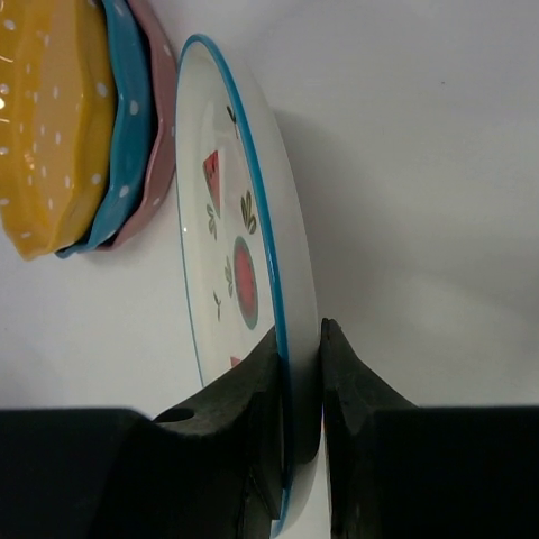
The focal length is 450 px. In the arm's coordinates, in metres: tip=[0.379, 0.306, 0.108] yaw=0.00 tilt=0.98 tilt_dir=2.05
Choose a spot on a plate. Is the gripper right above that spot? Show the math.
Plate: at (49, 117)
Spot straight below the gripper: (399, 308)
Offset right in the image: about -0.214 m
Offset up in the image: about 0.115 m
Image right, in the arm's axes = (cos(yaw), sin(yaw)) = (cos(0.00), sin(0.00)) = (1.000, 0.000)
Image up, in the arm's axes = (-sin(yaw), cos(yaw)) = (0.000, 1.000)
Move = offset right * image right + offset up * image up = -0.214 * (1.000, 0.000) + 0.115 * (0.000, 1.000) = (-0.214, 0.115) m
New position = tip + move = (0.379, 0.306) + (-0.214, 0.115) = (0.165, 0.421) m
Distance to move = sqrt((-0.214)^2 + 0.115^2) = 0.243 m
Lined up (within 0.02 m)? 0.243 >= 0.02, so no
